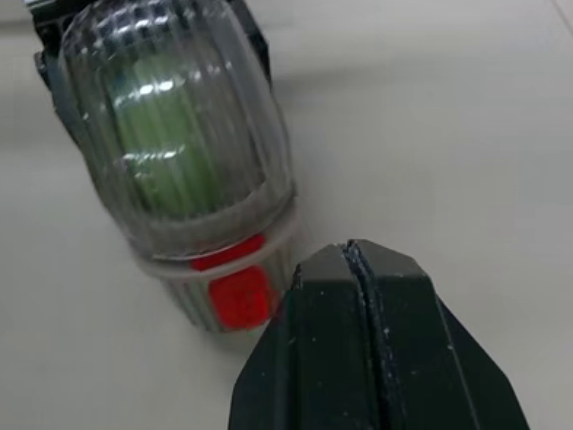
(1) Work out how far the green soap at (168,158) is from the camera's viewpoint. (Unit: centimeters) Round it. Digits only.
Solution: 14
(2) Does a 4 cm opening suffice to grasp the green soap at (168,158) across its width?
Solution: yes
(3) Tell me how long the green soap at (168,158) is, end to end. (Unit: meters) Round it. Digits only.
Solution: 0.04
